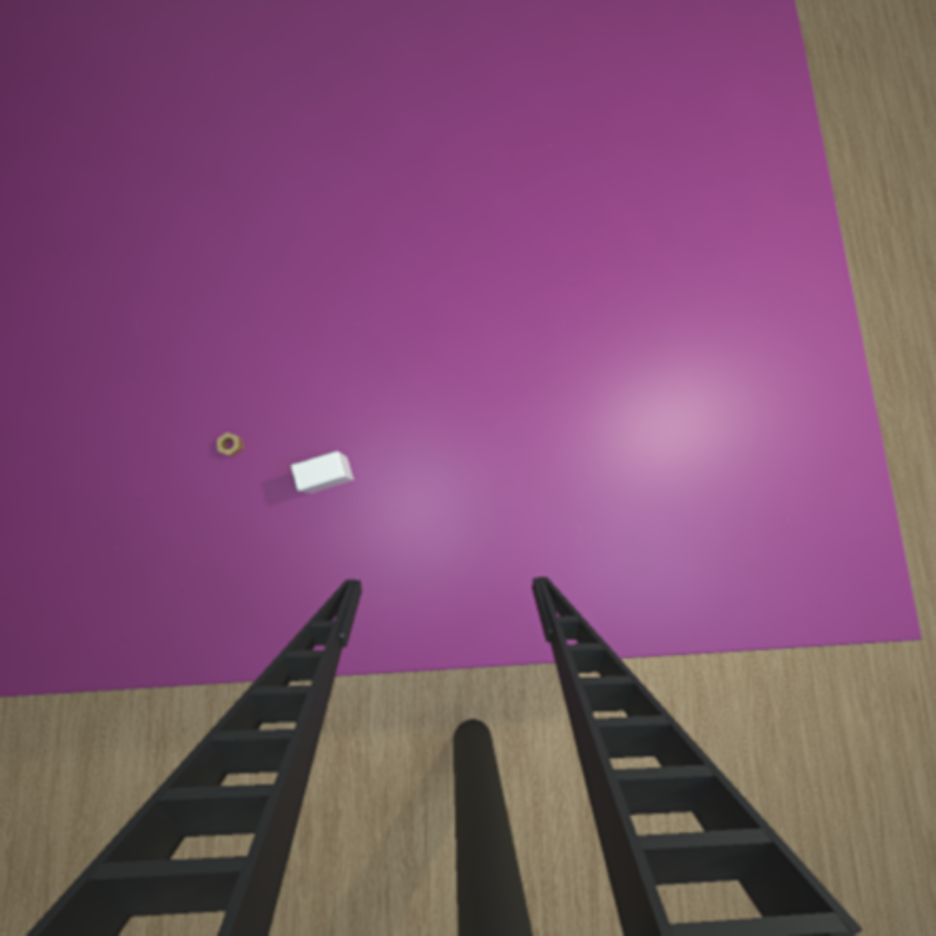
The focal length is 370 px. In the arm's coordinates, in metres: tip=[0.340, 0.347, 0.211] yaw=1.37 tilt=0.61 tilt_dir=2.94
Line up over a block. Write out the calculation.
Block: pixel (321, 472)
Where the gripper would land if lowered vertically: (447, 550)
Offset right in the image ≈ -0.095 m
Offset up in the image ≈ 0.060 m
Image right, in the arm's axes = (cos(yaw), sin(yaw)) = (cos(1.37), sin(1.37)) = (0.199, 0.980)
Image up, in the arm's axes = (-sin(yaw), cos(yaw)) = (-0.980, 0.199)
Move = offset right × image right + offset up × image up = -0.095 × (0.199, 0.980) + 0.060 × (-0.980, 0.199) = (-0.078, -0.081) m
New position = tip + move = (0.340, 0.347) + (-0.078, -0.081) = (0.262, 0.266) m
Distance to move = √((-0.078)² + (-0.081)²) = 0.112 m
Already lined up (within 0.02 m)? 0.112 ≥ 0.02, so no
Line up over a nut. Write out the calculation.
Nut: pixel (226, 440)
Where the gripper would land if lowered vertically: (447, 550)
Offset right in the image ≈ -0.182 m
Offset up in the image ≈ 0.090 m
Image right, in the arm's axes = (cos(yaw), sin(yaw)) = (cos(1.37), sin(1.37)) = (0.199, 0.980)
Image up, in the arm's axes = (-sin(yaw), cos(yaw)) = (-0.980, 0.199)
Move = offset right × image right + offset up × image up = -0.182 × (0.199, 0.980) + 0.090 × (-0.980, 0.199) = (-0.124, -0.160) m
New position = tip + move = (0.340, 0.347) + (-0.124, -0.160) = (0.216, 0.187) m
Distance to move = √((-0.124)² + (-0.160)²) = 0.202 m
Already lined up (within 0.02 m)? 0.202 ≥ 0.02, so no
